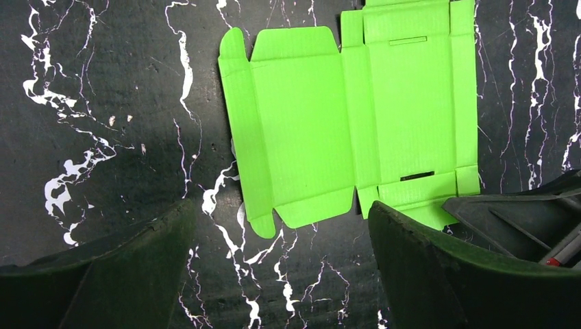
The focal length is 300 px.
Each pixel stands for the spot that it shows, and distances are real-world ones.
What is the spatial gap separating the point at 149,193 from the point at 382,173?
0.200 metres

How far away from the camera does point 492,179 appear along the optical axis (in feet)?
1.032

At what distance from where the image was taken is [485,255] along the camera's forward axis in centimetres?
7.8

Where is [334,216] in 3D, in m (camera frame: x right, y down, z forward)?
(0.044, 0.044, 0.269)

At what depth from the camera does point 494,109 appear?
0.301 metres

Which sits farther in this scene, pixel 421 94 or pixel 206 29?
pixel 421 94

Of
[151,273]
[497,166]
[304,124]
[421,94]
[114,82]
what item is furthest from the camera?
[497,166]

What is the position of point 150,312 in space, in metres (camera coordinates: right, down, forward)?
(-0.045, 0.049, 0.099)

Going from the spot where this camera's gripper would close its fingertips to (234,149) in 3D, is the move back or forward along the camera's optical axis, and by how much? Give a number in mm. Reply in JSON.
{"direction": "forward", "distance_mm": 87}

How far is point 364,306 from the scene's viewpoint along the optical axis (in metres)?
0.296

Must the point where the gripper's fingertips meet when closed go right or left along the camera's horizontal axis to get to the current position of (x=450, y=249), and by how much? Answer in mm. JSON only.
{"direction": "right", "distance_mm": 48}

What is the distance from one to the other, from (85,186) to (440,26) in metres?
0.319

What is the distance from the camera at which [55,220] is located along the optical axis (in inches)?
8.30

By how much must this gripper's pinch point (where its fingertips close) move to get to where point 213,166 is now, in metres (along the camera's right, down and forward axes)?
(-0.054, -0.019, 0.085)

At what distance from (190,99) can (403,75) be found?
18.5 cm

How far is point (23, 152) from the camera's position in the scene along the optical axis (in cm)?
19.9

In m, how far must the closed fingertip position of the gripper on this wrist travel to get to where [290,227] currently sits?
0.115

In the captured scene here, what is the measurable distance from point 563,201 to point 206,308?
0.986ft

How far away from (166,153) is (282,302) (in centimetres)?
16.6

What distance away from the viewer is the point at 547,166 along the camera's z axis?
1.096ft

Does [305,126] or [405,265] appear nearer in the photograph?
[405,265]

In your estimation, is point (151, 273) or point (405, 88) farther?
point (405, 88)

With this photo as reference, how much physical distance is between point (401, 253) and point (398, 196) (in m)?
0.187

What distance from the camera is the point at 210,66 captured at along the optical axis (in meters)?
0.223

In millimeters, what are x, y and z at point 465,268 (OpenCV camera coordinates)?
(42, 23, 68)

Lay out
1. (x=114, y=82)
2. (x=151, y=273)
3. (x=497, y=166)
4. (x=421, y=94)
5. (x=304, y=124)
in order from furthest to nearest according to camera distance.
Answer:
(x=497, y=166) → (x=421, y=94) → (x=304, y=124) → (x=114, y=82) → (x=151, y=273)

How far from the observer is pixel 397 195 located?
0.279 m
